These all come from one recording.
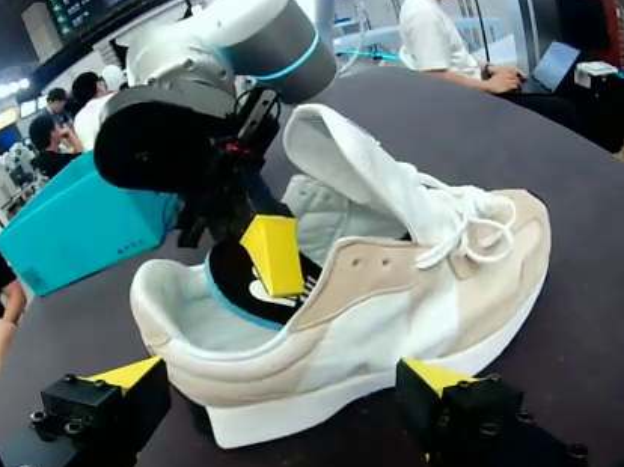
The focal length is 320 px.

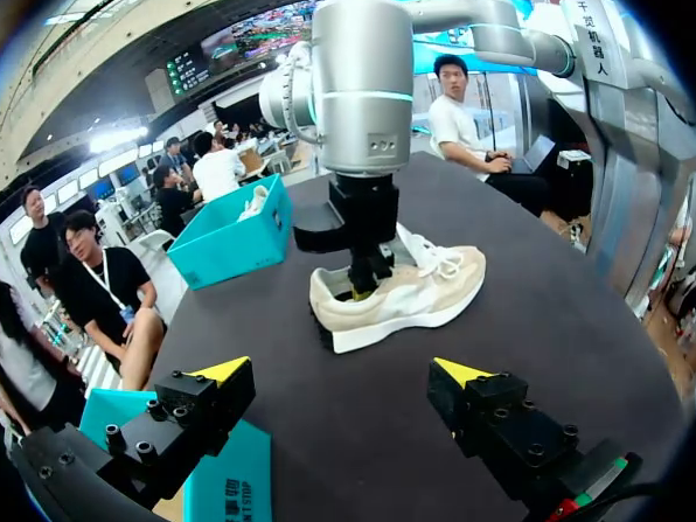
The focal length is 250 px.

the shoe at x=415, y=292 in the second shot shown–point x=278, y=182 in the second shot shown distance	61.3 centimeters
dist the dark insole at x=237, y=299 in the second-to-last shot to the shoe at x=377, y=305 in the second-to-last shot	6.2 centimeters
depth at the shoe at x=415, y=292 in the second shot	31.8 centimeters
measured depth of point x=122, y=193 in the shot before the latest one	35.9 centimeters
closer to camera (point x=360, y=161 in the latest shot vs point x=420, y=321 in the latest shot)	point x=360, y=161 in the latest shot
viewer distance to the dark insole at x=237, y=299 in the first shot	13.9 centimeters
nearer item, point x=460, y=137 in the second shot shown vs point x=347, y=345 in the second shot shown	point x=347, y=345 in the second shot shown
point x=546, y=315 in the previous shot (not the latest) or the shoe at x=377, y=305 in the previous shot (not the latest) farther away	point x=546, y=315 in the previous shot (not the latest)
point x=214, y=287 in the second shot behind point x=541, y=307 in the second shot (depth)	28.0 centimeters
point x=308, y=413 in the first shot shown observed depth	16.1 centimeters
